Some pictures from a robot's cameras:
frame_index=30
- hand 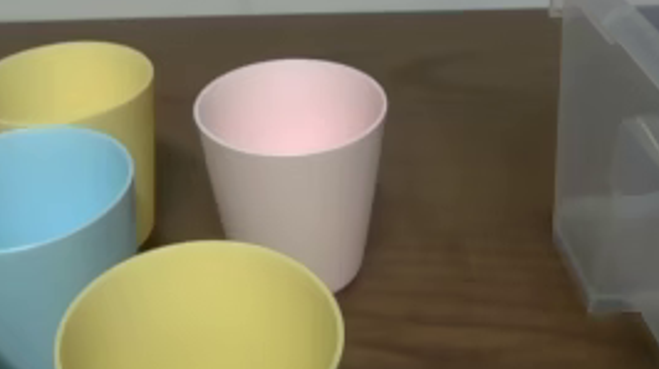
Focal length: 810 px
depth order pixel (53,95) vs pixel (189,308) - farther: pixel (53,95)
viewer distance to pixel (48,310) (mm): 269
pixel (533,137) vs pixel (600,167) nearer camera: pixel (600,167)
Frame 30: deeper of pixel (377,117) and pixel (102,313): pixel (377,117)
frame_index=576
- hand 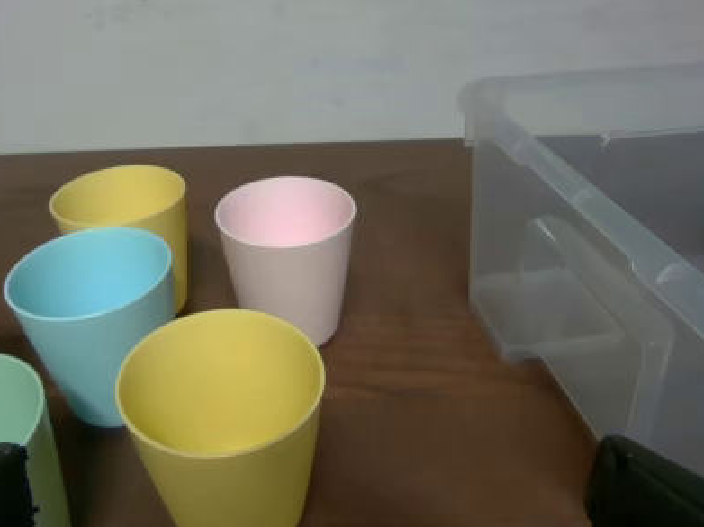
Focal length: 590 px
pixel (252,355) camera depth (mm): 244
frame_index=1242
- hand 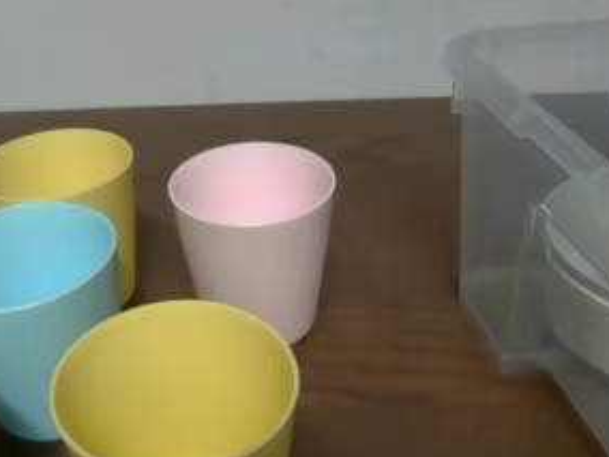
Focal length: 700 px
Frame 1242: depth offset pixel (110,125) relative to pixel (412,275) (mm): 166
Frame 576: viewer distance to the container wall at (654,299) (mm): 188
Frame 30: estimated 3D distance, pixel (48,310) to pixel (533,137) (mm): 286
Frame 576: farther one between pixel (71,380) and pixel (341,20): pixel (341,20)
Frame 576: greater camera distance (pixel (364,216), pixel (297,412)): pixel (364,216)
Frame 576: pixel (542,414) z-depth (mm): 312
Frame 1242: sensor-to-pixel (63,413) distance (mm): 209
